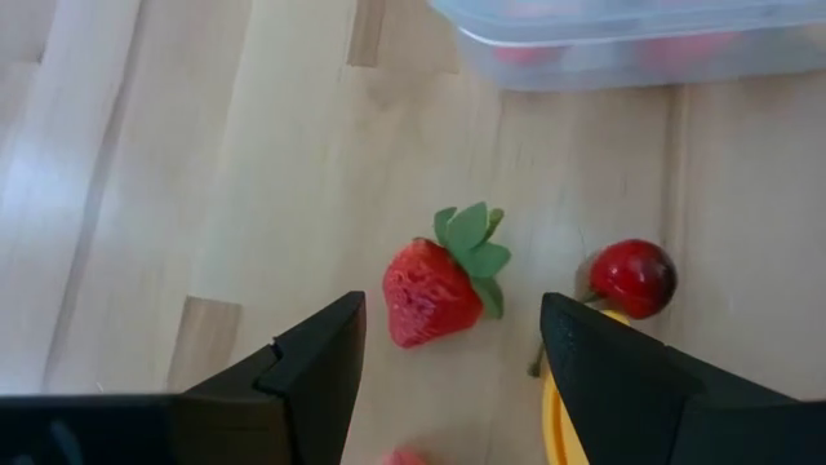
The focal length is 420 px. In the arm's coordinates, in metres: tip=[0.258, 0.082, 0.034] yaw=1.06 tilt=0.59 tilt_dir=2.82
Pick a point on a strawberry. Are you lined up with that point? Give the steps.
Strawberry: at (440, 286)
Going straight down, the gripper lands at: (457, 312)
Offset right in the image ≈ -0.004 m
Offset up in the image ≈ 0.008 m
Image right, in the arm's axes = (cos(yaw), sin(yaw)) = (cos(1.06), sin(1.06)) = (0.489, 0.872)
Image up, in the arm's axes = (-sin(yaw), cos(yaw)) = (-0.872, 0.489)
Move = offset right · image right + offset up · image up = -0.004 · (0.489, 0.872) + 0.008 · (-0.872, 0.489) = (-0.009, 0.000) m
Target = tip + move = (0.258, 0.082) + (-0.009, 0.000) = (0.249, 0.082) m
Length of the move = √((-0.009)² + 0.000²) = 0.009 m
Lined up (within 0.02 m)? 0.009 < 0.02, so yes
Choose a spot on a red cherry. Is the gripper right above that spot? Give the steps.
Red cherry: at (633, 277)
Going straight down, the gripper lands at: (457, 312)
Offset right in the image ≈ 0.054 m
Offset up in the image ≈ 0.011 m
Image right, in the arm's axes = (cos(yaw), sin(yaw)) = (cos(1.06), sin(1.06)) = (0.489, 0.872)
Image up, in the arm's axes = (-sin(yaw), cos(yaw)) = (-0.872, 0.489)
Move = offset right · image right + offset up · image up = 0.054 · (0.489, 0.872) + 0.011 · (-0.872, 0.489) = (0.017, 0.052) m
Target = tip + move = (0.258, 0.082) + (0.017, 0.052) = (0.275, 0.134) m
Length of the move = √(0.017² + 0.052²) = 0.055 m
Lined up (within 0.02 m)? 0.055 ≥ 0.02, so no
